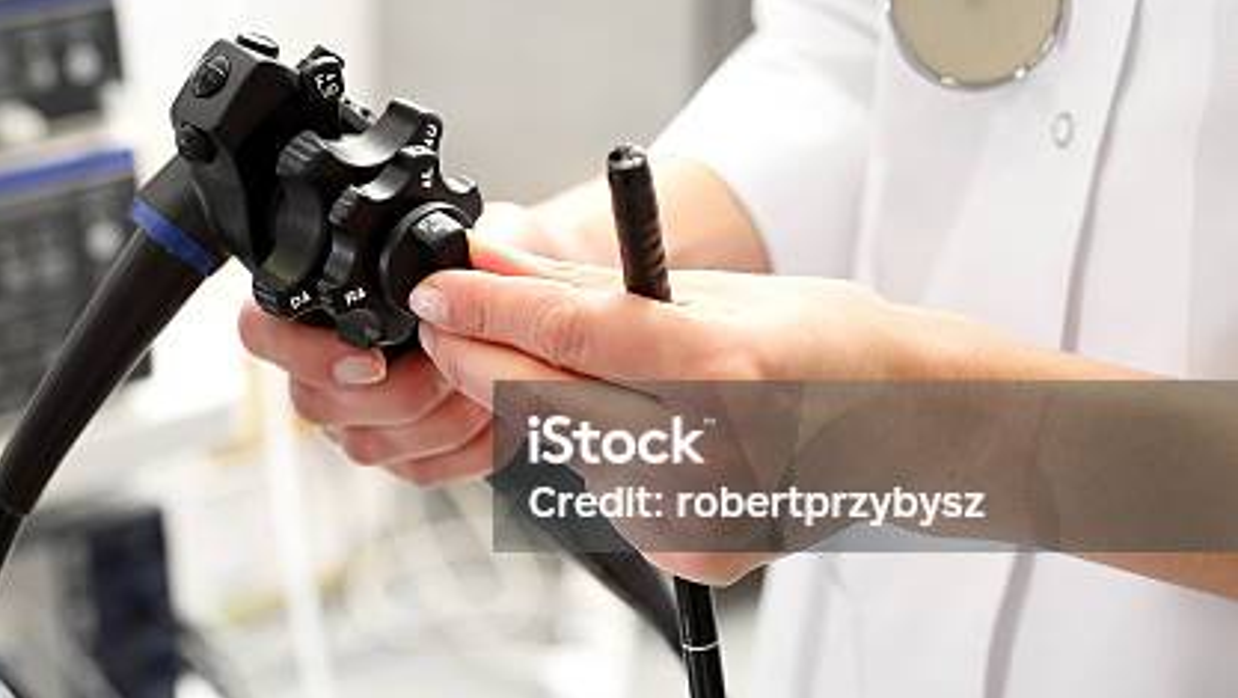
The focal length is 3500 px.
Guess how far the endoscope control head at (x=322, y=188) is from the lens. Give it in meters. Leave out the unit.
0.863
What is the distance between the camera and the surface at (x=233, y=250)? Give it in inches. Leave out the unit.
35.3
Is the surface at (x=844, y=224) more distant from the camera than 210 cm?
no
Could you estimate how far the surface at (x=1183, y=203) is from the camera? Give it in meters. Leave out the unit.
0.957
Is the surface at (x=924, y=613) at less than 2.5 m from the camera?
yes
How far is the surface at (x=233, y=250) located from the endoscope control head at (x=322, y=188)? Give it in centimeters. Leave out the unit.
4.3
